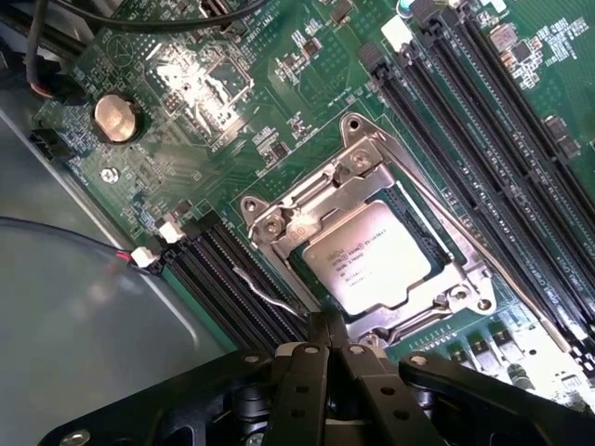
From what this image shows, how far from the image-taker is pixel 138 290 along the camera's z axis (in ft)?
0.568

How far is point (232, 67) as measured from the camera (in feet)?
0.481

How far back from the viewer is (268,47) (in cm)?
14.2

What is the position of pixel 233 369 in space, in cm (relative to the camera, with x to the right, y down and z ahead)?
(-1.7, 3.8, 9.6)

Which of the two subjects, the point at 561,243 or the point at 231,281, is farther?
the point at 231,281

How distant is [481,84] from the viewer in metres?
0.129

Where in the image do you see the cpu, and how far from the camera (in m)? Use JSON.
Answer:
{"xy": [372, 255], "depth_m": 0.152}

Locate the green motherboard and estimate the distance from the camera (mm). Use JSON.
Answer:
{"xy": [233, 121], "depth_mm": 154}

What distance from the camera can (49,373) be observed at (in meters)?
0.123

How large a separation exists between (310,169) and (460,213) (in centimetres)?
6.3

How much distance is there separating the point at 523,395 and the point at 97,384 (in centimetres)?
13.7

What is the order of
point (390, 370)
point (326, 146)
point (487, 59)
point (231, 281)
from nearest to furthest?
point (390, 370) < point (487, 59) < point (326, 146) < point (231, 281)

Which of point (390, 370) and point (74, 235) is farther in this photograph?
point (74, 235)

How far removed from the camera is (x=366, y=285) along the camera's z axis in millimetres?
157

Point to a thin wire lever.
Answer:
(267,298)

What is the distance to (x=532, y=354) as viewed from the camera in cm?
16.0

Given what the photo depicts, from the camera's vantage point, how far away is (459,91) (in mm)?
130

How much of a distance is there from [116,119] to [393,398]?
0.152 m

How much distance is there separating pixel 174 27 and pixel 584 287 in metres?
0.182

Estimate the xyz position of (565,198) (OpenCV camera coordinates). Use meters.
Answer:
(0.100, -0.011, 0.135)
